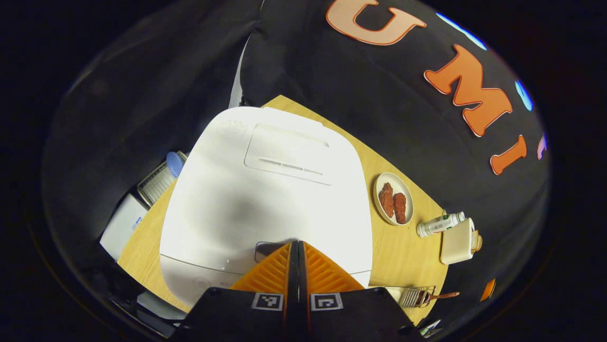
please estimate depth for the wooden table seen at (401, 250)
Answer in meters.
0.414
please estimate depth for the white rice cooker seen at (267, 198)
Answer in meters.
0.188
please estimate depth for the point at (408, 144)
Answer in meters.
0.596
please estimate depth for the plate seen at (393, 199)
Answer in meters.
0.509
please estimate depth for the point at (291, 230)
Answer in meters.
0.174
